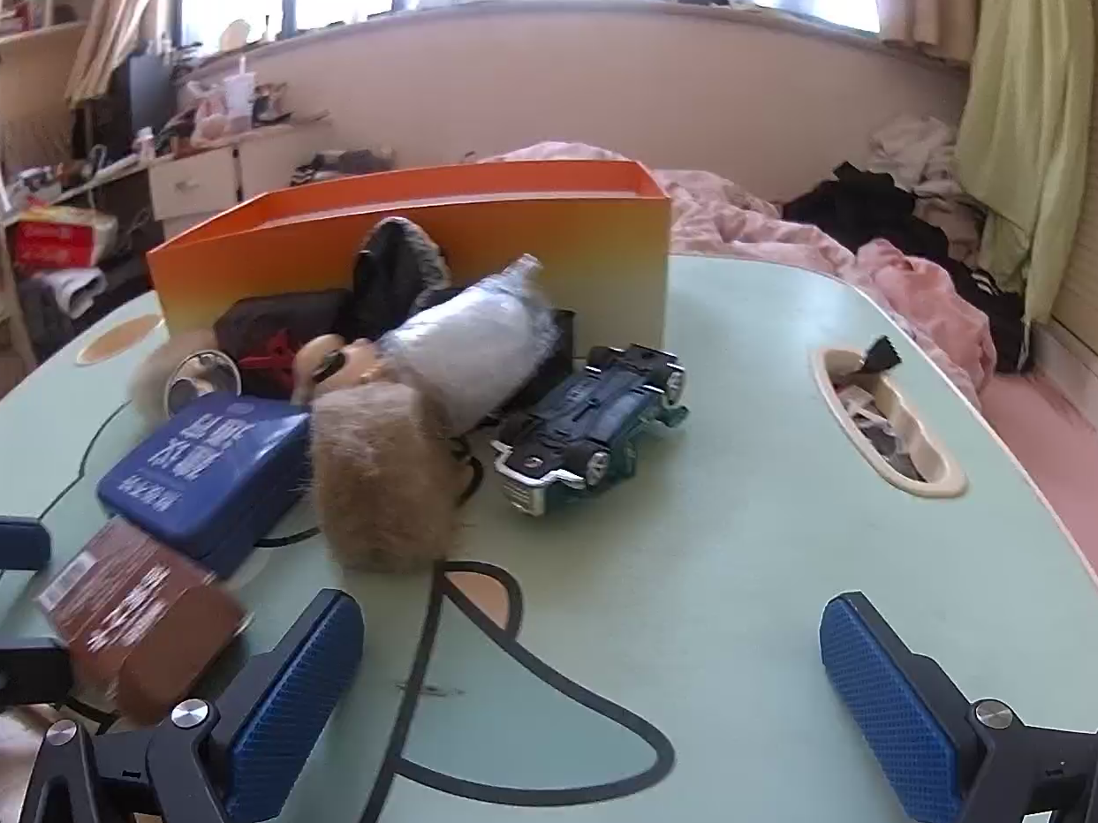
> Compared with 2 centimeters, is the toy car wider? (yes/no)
yes
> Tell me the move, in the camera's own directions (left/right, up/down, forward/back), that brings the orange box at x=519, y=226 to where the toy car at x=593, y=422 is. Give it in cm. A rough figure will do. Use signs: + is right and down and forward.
(+3, +7, -4)
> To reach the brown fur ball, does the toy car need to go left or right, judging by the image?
left
